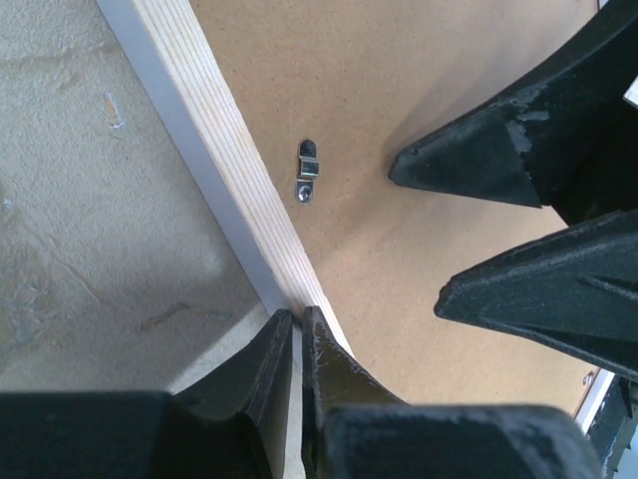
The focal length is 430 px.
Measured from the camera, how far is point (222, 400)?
72 millimetres

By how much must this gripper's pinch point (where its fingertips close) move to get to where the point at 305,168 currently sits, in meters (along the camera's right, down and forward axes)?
(0.002, -0.052, 0.007)

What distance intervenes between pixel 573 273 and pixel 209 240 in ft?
0.352

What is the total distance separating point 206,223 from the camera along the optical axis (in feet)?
0.466

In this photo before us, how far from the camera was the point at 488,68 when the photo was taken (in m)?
0.223

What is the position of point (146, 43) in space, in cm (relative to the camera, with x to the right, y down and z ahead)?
(-4.5, -5.1, 11.1)

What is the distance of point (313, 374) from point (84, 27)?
108 mm

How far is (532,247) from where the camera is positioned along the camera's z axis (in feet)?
0.351

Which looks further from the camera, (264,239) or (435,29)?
(435,29)

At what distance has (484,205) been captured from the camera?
0.237 m

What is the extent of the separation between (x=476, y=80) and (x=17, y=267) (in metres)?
0.210

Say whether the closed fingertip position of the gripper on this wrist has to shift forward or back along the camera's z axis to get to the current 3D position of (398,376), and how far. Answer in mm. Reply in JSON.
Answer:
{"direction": "forward", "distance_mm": 57}

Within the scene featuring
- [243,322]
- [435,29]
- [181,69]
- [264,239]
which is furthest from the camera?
[435,29]

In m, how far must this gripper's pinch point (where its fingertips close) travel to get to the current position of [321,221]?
0.038

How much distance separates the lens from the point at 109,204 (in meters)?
0.123

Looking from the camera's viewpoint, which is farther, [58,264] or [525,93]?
[525,93]

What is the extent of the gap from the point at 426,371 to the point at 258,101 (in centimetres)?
15.6

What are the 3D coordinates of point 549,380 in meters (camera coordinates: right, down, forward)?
(0.179, 0.109, 0.327)

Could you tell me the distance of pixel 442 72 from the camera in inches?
7.84

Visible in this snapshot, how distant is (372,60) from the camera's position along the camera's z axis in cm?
17.3

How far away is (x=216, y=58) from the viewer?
0.131 meters

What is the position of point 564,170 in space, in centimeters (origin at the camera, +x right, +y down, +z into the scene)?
(10.0, -2.8, 17.2)

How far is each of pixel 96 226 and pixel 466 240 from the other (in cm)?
17.7

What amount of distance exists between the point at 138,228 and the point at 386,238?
103 mm

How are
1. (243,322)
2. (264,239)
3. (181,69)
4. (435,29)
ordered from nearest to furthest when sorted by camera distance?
(181,69), (264,239), (243,322), (435,29)

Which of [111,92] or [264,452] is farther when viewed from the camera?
[111,92]

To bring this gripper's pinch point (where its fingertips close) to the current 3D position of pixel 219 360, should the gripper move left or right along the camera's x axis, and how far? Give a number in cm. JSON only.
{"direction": "left", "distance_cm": 2.8}
